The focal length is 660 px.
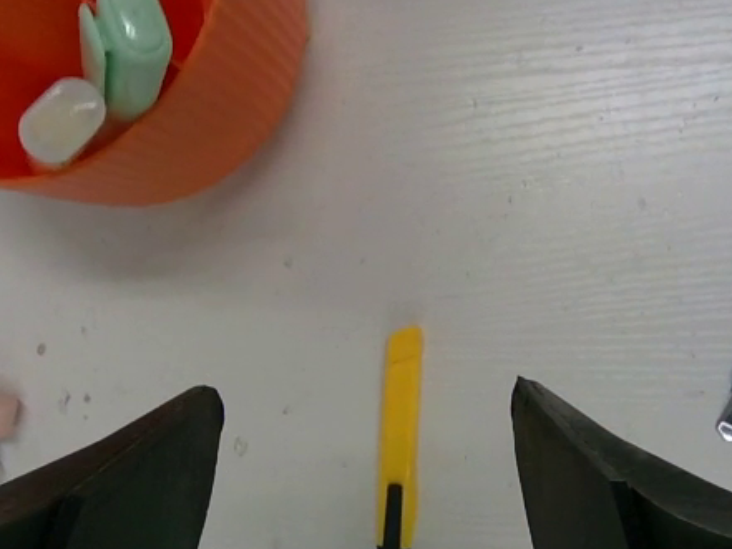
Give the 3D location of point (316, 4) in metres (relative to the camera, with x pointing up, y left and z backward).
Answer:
(0.114, 0.021, -0.283)

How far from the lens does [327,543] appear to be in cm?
27.7

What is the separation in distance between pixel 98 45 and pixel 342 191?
130mm

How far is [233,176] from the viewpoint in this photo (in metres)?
0.290

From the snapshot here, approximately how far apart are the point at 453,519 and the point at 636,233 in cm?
13.7

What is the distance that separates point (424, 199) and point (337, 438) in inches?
4.21

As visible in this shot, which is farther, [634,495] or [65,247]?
[65,247]

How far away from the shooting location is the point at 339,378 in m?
0.278

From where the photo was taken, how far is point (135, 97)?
7.03 inches

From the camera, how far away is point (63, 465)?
96 millimetres

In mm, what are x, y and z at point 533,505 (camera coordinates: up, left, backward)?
(-45, -33, -124)

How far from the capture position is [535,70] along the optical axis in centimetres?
26.2

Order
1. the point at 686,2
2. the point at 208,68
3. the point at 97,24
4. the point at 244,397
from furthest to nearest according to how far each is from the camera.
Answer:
the point at 244,397
the point at 686,2
the point at 208,68
the point at 97,24

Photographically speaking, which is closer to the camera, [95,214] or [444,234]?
[444,234]

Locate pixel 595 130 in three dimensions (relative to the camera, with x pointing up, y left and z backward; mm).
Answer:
(56, -90, -256)

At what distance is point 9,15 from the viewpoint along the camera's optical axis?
7.48 inches

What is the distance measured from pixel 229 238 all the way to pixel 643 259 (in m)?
0.172

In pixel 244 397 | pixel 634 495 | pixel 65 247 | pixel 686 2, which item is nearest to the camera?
pixel 634 495

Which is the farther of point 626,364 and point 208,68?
point 626,364

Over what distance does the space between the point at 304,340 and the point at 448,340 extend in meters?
0.062

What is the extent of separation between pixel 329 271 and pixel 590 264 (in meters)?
0.106

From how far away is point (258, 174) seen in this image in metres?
0.288

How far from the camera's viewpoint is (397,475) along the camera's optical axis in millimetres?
264
